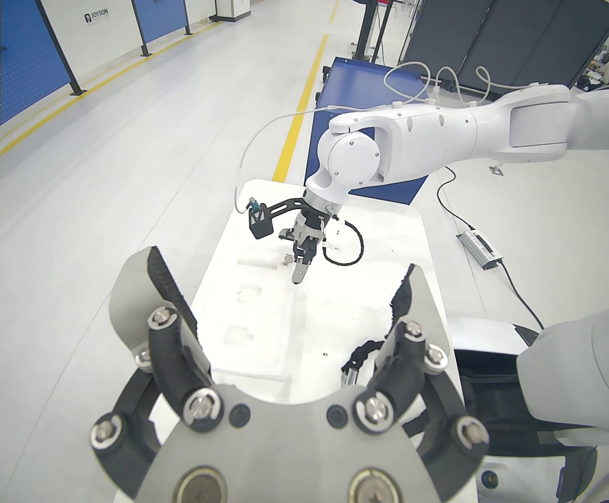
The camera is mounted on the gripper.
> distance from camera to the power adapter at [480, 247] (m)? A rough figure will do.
around 1.44 m
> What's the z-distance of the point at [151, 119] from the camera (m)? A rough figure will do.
around 2.12 m
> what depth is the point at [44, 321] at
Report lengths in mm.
around 1013 mm
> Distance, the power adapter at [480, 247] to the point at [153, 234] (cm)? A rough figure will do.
around 207 cm
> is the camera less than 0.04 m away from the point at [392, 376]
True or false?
false
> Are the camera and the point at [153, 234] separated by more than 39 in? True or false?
true
